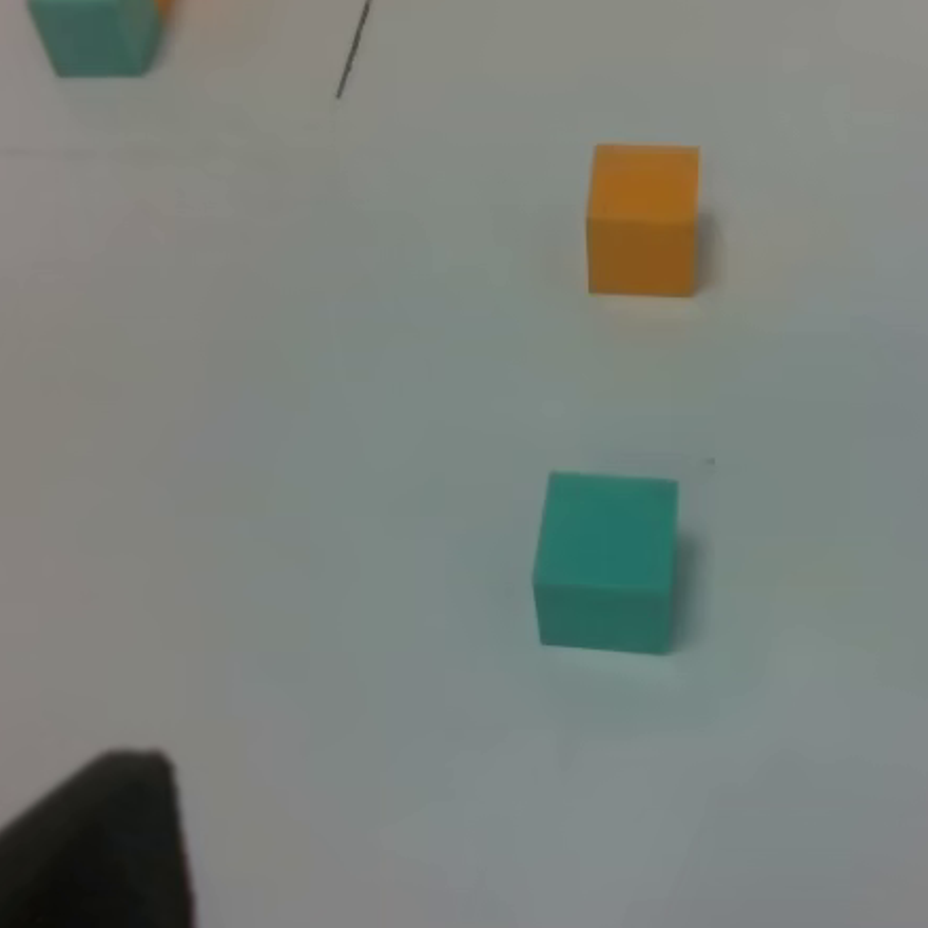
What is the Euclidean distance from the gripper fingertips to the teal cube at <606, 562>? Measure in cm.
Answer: Approximately 25.0 cm.
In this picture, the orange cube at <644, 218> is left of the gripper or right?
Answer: Right for the orange cube at <644, 218>.
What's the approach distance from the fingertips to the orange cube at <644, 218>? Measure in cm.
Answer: About 35.9 cm.
